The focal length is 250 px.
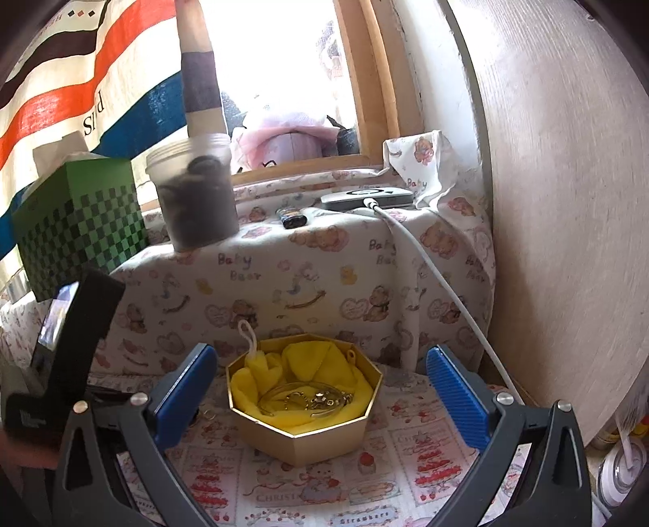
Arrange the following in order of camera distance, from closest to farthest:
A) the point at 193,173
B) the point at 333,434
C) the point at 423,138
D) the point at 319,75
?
the point at 333,434 → the point at 193,173 → the point at 423,138 → the point at 319,75

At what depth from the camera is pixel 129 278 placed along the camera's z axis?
0.199 meters

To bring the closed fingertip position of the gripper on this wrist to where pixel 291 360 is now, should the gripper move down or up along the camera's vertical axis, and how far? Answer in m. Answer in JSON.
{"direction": "down", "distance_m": 0.043}

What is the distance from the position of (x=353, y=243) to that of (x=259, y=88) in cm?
34.1

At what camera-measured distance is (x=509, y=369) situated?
19.4cm

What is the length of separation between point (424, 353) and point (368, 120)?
331 millimetres

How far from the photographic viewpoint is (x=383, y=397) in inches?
8.11

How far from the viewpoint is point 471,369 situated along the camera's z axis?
10.07 inches

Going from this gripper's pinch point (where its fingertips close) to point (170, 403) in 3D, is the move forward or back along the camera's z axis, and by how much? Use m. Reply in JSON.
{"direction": "back", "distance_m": 0.067}

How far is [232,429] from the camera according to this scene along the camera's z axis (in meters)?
0.181

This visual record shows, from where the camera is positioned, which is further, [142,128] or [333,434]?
[142,128]

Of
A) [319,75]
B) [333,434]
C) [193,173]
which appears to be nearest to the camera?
[333,434]

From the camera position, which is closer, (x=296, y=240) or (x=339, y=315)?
(x=296, y=240)

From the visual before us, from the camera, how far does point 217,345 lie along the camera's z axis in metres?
0.238

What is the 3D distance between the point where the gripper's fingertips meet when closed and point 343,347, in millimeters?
108

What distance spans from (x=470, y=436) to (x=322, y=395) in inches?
5.75

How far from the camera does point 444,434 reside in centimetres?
15.6

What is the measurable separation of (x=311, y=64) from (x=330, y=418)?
49.2 centimetres

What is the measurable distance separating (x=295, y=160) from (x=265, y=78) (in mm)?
171

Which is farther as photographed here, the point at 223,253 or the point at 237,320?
the point at 237,320

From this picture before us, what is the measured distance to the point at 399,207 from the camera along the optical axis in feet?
0.778

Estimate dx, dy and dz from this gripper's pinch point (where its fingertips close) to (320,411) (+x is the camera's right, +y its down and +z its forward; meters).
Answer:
(-0.003, 0.070, 0.042)

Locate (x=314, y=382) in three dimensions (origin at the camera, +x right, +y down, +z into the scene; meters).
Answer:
(-0.007, 0.096, 0.203)

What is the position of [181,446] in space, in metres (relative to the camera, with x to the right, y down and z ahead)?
(-0.127, 0.155, 0.156)

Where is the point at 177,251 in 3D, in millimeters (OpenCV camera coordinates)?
(-143, -22, 216)

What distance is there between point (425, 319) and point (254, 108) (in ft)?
1.327

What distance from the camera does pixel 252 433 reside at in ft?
0.466
